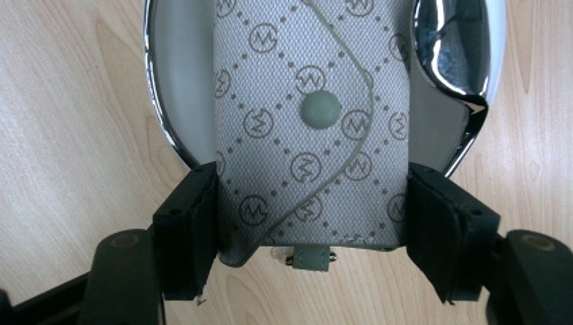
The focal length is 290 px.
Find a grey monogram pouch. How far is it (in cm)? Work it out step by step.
Location: (311, 122)
Opposite edges: (216, 133), (407, 133)
Span in the image = 407 - 216 = 191 px
Physical span ≈ 5.3 cm
Distance = focal length · physical span / span in the image = 290 · 5.3 / 191 = 8.0 cm
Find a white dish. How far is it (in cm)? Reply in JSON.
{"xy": [158, 102], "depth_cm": 11.3}
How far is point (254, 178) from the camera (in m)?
0.08
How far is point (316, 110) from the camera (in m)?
0.08
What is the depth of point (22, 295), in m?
0.19
